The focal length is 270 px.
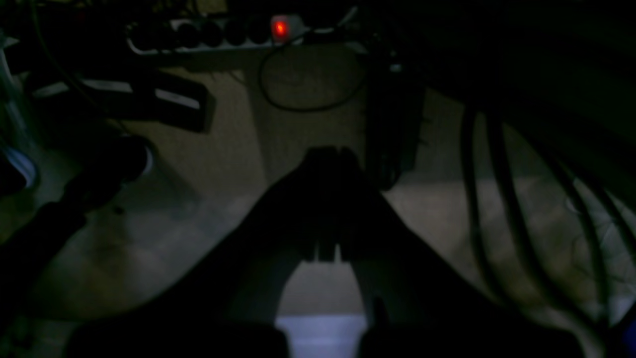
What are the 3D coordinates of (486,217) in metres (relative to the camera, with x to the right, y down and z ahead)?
(0.524, 0.115, 0.866)

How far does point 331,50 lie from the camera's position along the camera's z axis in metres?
0.565

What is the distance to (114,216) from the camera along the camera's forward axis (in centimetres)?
86.2

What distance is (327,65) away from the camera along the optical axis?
58.2cm

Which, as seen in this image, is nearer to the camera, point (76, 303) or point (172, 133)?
point (172, 133)

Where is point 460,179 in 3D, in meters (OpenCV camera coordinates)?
(0.391, -0.008, 0.769)

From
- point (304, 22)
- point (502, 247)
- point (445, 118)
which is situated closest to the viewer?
point (304, 22)

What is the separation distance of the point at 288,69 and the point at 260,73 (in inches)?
2.47

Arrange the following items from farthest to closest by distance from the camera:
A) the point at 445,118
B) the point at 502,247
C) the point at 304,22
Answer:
the point at 502,247, the point at 445,118, the point at 304,22

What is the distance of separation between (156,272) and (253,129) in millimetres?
739

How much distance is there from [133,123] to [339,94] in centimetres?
51.8

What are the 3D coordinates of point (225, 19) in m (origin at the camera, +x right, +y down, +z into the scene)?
(-0.165, -0.274, 0.452)

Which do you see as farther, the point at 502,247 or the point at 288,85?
the point at 502,247

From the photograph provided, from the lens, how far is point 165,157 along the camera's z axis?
729 millimetres

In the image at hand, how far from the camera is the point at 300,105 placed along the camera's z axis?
0.632 meters

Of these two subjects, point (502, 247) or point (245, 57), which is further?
point (502, 247)

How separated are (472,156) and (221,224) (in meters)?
0.769

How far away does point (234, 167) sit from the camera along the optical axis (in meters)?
0.736

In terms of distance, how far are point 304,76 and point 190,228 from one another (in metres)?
0.612

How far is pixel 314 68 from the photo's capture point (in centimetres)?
58.6

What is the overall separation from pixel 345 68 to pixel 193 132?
390mm

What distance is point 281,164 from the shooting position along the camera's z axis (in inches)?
28.48

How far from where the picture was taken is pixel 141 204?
2.712 feet
